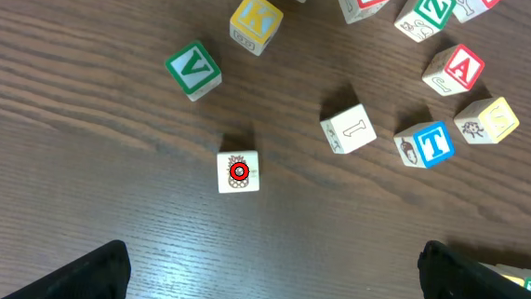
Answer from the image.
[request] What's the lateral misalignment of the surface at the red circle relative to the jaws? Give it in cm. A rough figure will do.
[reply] 2 cm left
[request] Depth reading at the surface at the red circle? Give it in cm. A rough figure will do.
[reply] about 22 cm
